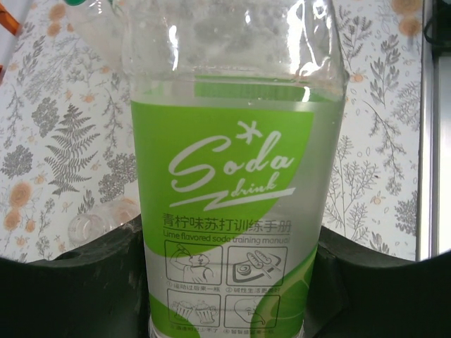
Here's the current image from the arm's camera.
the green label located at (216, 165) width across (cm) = 4.2
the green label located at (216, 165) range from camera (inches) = 2.7
